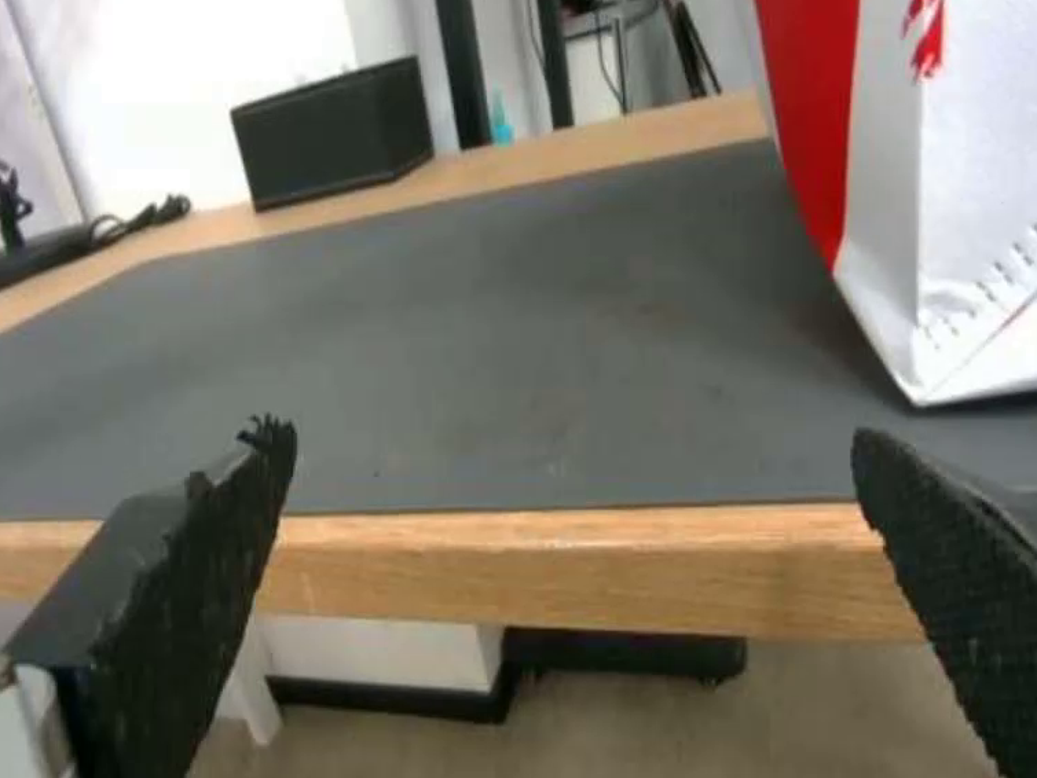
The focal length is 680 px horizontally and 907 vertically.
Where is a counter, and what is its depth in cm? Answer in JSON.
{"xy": [520, 569], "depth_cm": 21.9}
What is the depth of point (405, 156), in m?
0.811
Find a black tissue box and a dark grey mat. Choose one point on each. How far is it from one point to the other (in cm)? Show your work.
Black tissue box: at (334, 129), depth ≈ 77.5 cm
Dark grey mat: at (479, 349), depth ≈ 33.5 cm
Offset in the image plane ≈ 31.0 cm
Depth offset = 77.5 - 33.5 = 44.0 cm
Distance = sqrt(offset in the image plane^2 + depth offset^2) = sqrt(31.0^2 + 44.0^2) = 53.8 cm
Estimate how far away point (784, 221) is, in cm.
37.3
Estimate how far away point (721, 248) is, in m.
0.363
